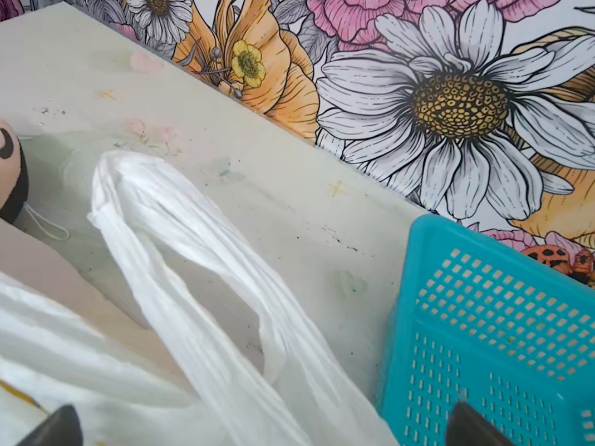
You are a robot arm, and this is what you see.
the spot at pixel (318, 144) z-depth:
57.3 cm.
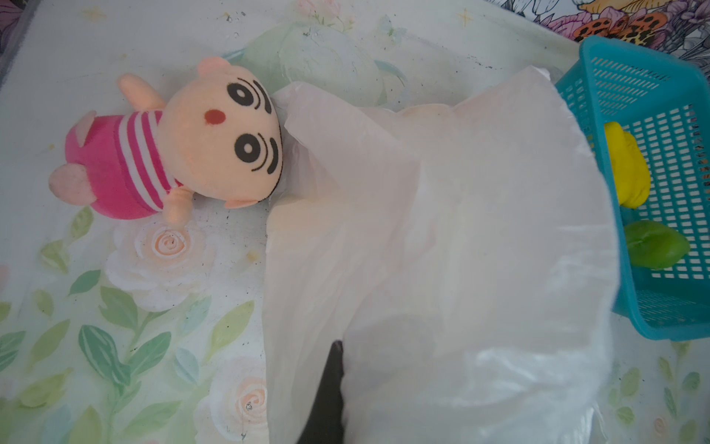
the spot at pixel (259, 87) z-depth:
23.2 cm.
